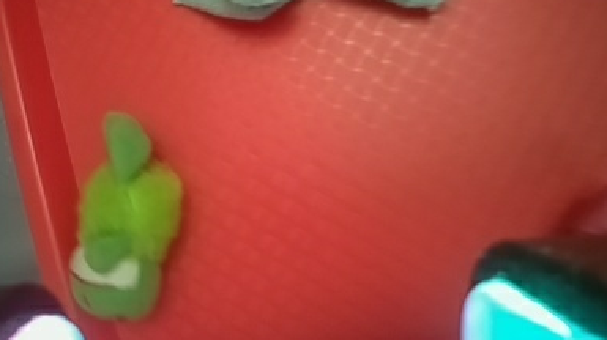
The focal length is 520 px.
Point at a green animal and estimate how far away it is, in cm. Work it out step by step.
Position in the image: (126, 221)
Edge pixels: (80, 206), (178, 236)
Size in pixels = sqrt((178 - 80)^2 + (236 - 206)^2) = 102 px
Physical size ≈ 3.6 cm
Distance from the camera = focal length * physical size / size in pixels = 520 * 3.6 / 102 = 18.4 cm
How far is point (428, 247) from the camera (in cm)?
19.5
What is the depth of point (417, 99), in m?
0.199
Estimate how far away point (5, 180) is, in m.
0.223
